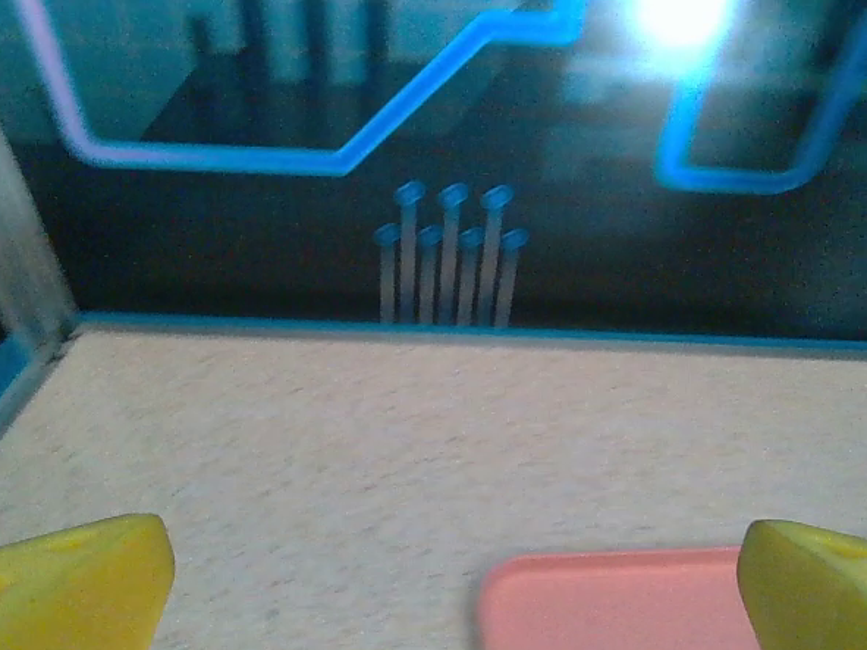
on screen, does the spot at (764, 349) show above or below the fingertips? The spot at (764, 349) appears above the fingertips in the photo.
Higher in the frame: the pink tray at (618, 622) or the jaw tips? In the frame, the jaw tips appear higher than the pink tray at (618, 622).
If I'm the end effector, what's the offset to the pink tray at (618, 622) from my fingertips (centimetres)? In the end effector's own frame, reaching the pink tray takes a move of 9.6 centimeters right, 22.0 centimeters down and 15.1 centimeters forward.
